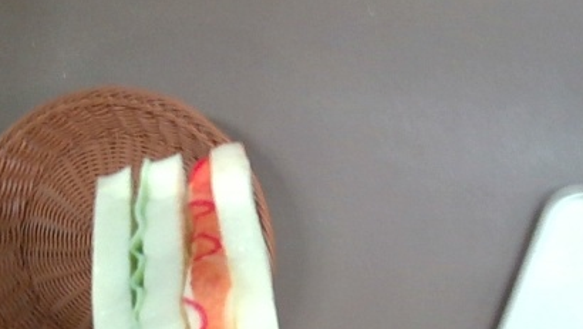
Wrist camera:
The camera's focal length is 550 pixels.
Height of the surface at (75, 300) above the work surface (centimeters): 2
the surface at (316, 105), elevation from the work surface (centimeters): 0
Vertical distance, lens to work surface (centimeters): 54
